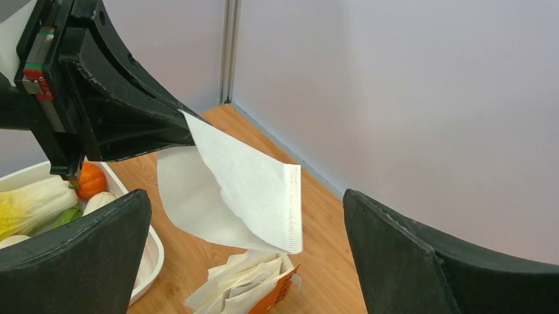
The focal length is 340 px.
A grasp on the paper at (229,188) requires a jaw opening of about 7.2 cm.
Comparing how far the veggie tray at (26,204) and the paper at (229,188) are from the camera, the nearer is the paper.
